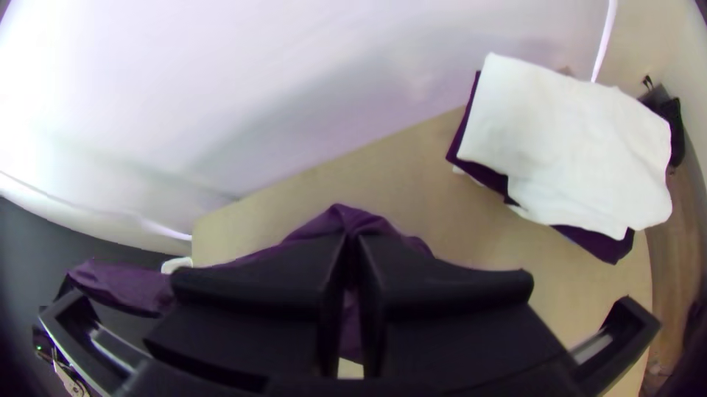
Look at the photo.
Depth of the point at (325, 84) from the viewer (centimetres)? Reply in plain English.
The point at (325, 84) has a depth from the camera of 46.3 centimetres.

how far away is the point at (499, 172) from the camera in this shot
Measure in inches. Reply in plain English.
Along the camera's viewing axis, the point at (499, 172) is 11.4 inches out.

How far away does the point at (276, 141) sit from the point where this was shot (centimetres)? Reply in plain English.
Seen from the camera, the point at (276, 141) lies at a depth of 59.5 centimetres.

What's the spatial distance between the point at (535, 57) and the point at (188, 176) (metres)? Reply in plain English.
Measured in 3D, the distance from the point at (535, 57) to the point at (188, 176) is 0.986 metres.

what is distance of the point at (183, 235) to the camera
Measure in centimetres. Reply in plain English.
From the viewpoint of this photo, the point at (183, 235) is 107.6 centimetres away.

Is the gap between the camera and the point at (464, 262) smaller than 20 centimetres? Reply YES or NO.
NO

